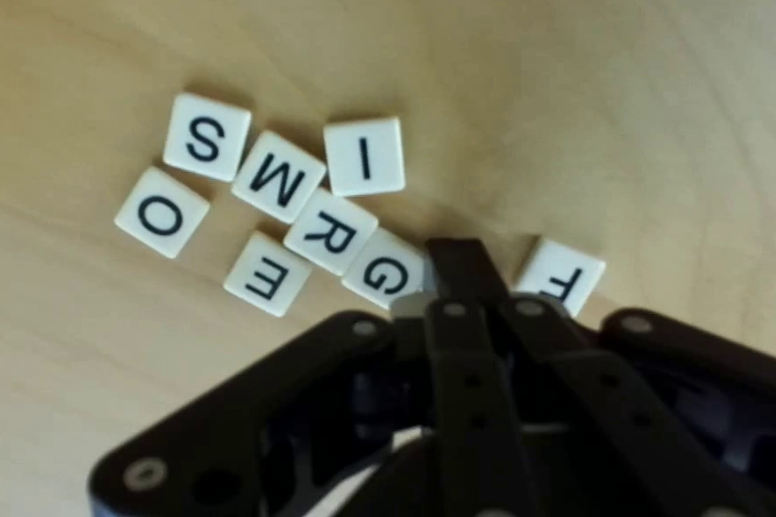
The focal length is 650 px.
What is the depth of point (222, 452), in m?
0.090
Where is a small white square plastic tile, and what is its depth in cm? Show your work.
Position in the image: (334, 225)
Edge pixels: (301, 214), (361, 248)
Size in pixels = √((361 - 301)² + (248 - 214)²) = 69 px
Actual size ≈ 1.9 cm
Depth = focal length × actual size / size in pixels = 650 × 1.9 / 69 = 17.9 cm
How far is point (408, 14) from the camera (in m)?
0.152
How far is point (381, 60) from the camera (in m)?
0.156
